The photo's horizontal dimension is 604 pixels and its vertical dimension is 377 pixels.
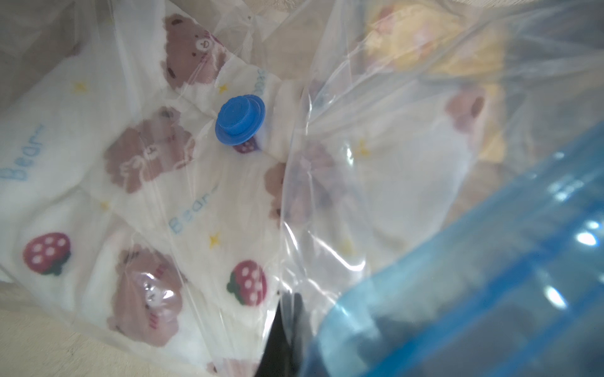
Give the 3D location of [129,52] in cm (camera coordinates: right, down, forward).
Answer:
(-17.9, -13.2, 22.5)

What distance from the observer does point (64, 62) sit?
0.208 meters

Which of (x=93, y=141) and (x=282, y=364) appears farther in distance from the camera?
(x=93, y=141)

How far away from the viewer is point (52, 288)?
192mm

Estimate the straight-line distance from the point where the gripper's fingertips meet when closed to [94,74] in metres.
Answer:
0.284

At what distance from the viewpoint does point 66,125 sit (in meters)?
0.202

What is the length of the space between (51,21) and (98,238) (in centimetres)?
20.5

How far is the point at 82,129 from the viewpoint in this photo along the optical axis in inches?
8.10

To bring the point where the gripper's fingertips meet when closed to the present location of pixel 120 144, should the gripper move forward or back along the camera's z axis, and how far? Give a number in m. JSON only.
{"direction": "forward", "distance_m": 0.118}

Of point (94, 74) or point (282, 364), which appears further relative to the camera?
point (94, 74)

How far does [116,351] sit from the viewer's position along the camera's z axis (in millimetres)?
216

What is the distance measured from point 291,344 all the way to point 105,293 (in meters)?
0.222

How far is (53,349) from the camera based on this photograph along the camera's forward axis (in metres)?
0.199

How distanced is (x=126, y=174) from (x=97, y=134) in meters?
0.048

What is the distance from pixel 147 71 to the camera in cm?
23.0

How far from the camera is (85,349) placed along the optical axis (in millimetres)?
207

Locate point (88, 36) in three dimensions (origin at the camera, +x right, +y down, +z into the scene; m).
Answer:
(-0.214, -0.142, 0.216)

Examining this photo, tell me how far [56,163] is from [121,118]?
66 millimetres

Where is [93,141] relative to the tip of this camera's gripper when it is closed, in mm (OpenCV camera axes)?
(-200, -90, 112)

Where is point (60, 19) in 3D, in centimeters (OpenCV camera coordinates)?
(-23.5, -15.4, 20.9)

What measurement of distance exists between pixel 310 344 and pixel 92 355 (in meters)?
0.276

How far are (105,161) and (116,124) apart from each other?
0.037m

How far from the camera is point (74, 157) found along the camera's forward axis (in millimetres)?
201
